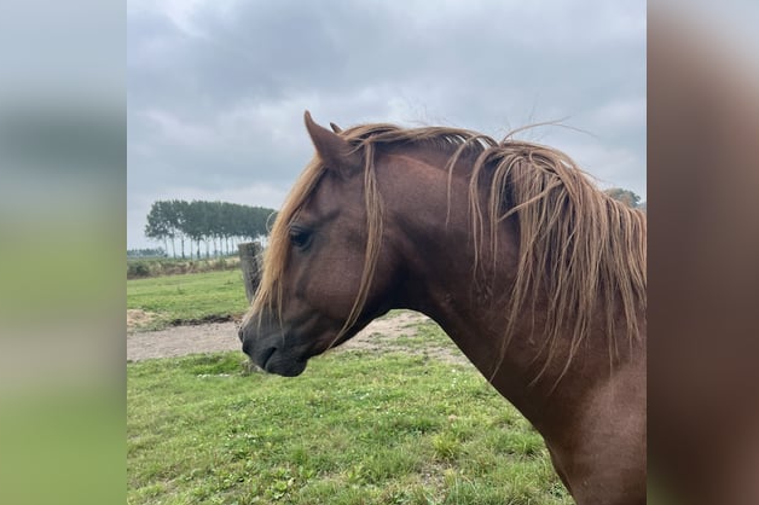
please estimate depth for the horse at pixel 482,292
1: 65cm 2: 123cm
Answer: 2: 123cm
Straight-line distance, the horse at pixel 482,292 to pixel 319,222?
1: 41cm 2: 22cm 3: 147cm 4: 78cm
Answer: 1: 41cm
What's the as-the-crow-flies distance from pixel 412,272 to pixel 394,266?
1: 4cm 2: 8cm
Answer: 1: 4cm
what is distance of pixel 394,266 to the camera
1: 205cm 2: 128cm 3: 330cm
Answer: 2: 128cm
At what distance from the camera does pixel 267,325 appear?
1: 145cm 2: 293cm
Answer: 1: 145cm
